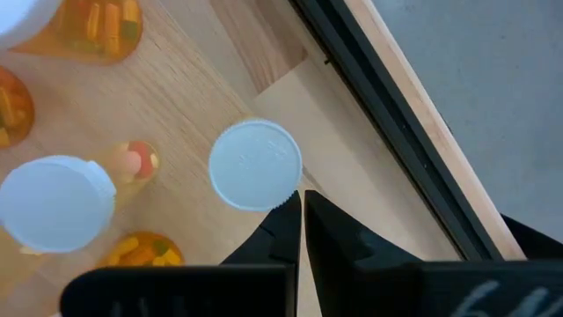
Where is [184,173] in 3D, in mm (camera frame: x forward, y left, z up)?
(139, 48, -8)

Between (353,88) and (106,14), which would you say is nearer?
(106,14)

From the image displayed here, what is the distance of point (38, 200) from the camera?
76mm

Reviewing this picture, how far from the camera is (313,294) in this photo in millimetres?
162

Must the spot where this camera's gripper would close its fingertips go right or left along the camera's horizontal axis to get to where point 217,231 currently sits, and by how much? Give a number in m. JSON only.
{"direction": "left", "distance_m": 0.044}

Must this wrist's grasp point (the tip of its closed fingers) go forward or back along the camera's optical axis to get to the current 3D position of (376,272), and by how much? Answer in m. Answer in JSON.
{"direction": "back", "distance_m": 0.058}

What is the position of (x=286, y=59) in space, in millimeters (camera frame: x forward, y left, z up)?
(178, -3, 62)

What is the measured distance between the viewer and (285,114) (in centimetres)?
18.3

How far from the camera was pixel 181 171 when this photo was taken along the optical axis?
139 millimetres

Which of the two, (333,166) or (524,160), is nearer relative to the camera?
(333,166)

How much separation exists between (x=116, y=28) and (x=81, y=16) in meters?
0.013

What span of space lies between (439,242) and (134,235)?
0.208 meters

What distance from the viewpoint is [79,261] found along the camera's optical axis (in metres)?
0.141

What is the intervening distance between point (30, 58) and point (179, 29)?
0.065m

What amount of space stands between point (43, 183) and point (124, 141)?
6.1 cm

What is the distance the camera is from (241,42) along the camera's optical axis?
0.566 feet

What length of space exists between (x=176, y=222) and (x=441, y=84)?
69.7 cm

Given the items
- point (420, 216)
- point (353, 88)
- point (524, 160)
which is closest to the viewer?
point (353, 88)

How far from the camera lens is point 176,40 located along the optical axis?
0.128 metres

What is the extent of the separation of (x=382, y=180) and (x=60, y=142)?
0.189 meters

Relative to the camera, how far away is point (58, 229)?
7.7cm

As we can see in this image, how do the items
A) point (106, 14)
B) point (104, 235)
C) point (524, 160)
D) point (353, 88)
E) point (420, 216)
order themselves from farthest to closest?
point (524, 160) > point (420, 216) > point (353, 88) > point (104, 235) > point (106, 14)

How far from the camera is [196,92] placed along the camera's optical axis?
13.3cm

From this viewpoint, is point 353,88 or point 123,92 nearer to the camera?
point 123,92

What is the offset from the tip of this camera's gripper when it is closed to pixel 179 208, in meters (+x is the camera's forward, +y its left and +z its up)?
(0.033, 0.062, -0.007)

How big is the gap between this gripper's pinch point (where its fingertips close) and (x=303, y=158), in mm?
82

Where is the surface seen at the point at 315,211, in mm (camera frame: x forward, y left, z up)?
(83, -10, -16)
